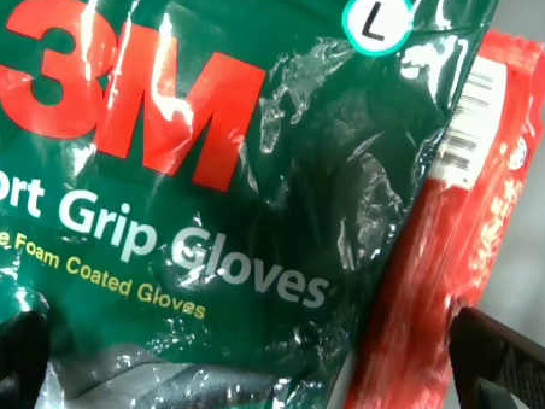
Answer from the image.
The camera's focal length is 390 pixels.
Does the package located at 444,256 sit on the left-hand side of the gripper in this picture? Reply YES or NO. NO
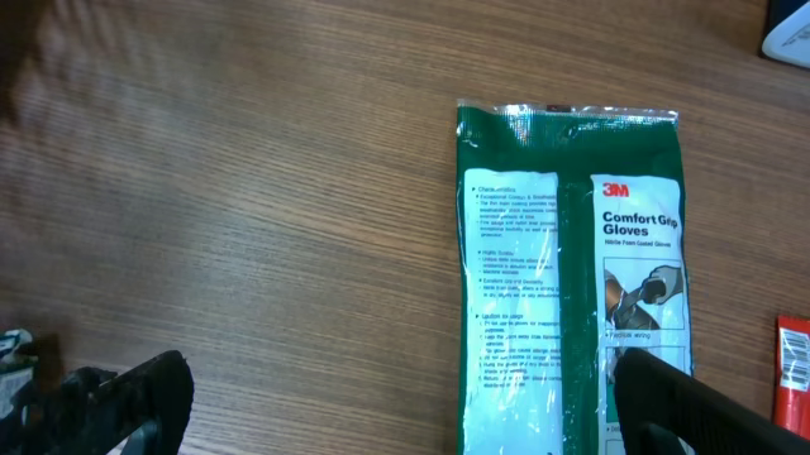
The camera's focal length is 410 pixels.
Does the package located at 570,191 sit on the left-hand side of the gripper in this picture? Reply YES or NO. NO
